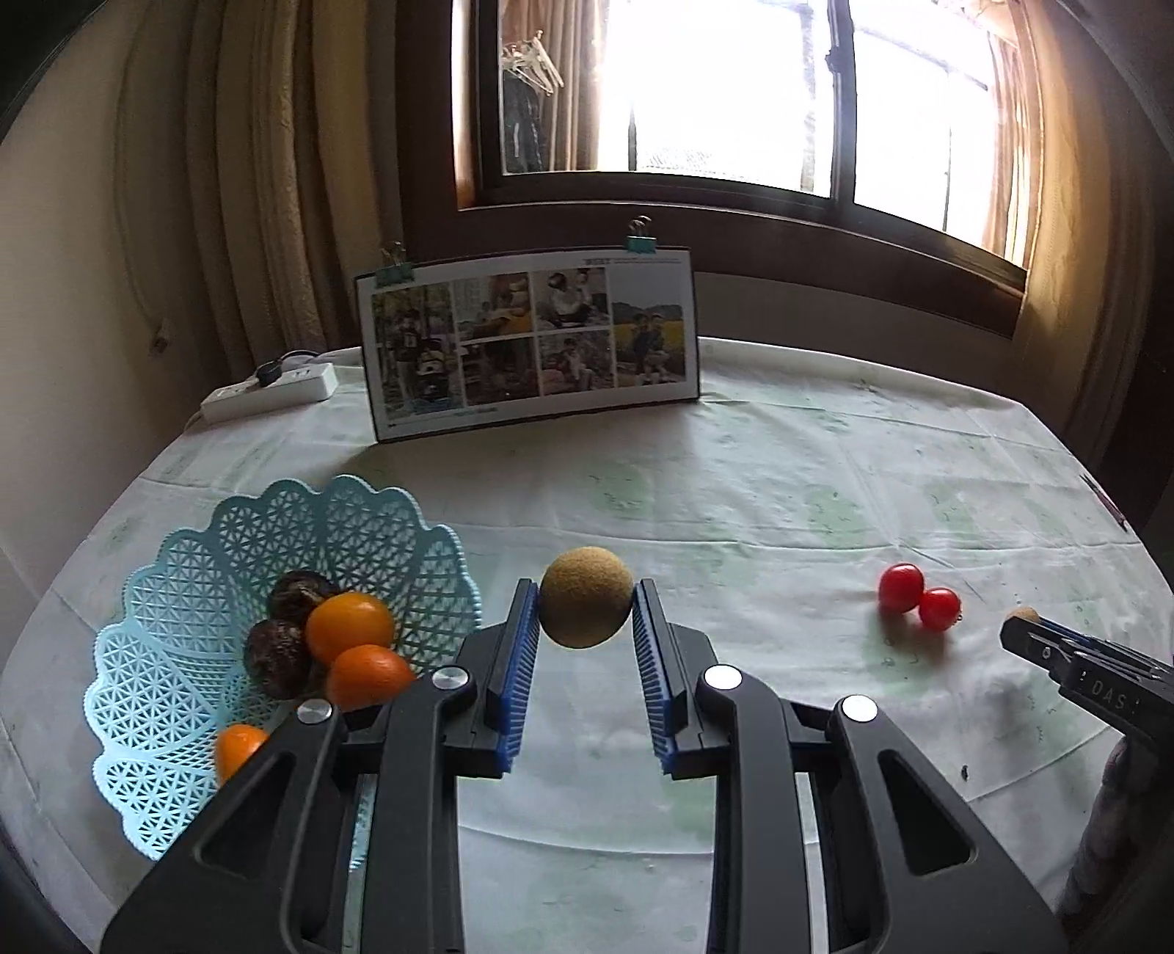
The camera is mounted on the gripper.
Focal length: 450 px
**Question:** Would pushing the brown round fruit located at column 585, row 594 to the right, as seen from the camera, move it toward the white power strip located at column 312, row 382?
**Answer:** No

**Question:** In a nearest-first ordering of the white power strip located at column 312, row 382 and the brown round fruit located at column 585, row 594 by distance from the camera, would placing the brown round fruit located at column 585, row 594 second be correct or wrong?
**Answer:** Wrong

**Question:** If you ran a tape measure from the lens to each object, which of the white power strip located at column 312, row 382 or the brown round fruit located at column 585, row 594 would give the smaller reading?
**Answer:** The brown round fruit

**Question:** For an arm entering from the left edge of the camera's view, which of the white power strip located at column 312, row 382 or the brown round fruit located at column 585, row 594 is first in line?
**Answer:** The white power strip

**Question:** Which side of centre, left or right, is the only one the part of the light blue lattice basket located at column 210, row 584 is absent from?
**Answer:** Right

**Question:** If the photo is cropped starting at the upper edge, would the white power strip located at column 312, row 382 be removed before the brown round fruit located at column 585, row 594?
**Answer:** Yes

